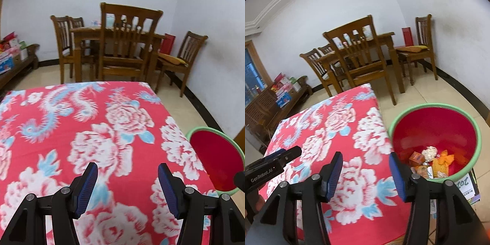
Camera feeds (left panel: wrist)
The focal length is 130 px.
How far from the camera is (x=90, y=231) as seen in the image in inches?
5.08

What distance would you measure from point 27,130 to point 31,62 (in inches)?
102.45

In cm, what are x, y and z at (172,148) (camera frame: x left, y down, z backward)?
(-10.7, 5.6, -25.8)

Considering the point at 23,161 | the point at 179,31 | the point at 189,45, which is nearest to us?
the point at 23,161

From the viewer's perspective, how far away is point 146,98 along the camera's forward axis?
40.1 cm

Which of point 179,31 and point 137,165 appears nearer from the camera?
point 137,165

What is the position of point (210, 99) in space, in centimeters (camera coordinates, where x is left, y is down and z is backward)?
(-98.6, -27.7, -118.7)

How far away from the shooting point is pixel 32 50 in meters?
1.735

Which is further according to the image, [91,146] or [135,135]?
[135,135]

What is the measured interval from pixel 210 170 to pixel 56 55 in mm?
2780

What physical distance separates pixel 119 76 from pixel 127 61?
0.905 meters

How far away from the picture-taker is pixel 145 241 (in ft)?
0.403

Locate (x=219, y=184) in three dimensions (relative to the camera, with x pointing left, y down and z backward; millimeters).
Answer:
(-377, 235, -353)

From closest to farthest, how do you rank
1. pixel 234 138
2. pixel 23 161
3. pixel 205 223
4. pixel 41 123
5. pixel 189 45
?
pixel 205 223, pixel 23 161, pixel 41 123, pixel 234 138, pixel 189 45

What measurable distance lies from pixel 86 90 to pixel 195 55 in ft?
4.714

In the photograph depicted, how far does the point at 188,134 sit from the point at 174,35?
226.2 cm

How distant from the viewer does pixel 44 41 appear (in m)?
1.745

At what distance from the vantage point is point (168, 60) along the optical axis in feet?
4.414

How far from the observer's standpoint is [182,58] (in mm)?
1450

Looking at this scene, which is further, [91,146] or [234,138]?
[234,138]

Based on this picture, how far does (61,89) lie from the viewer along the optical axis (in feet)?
1.269

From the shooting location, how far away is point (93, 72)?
1339 mm

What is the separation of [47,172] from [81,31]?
1078mm
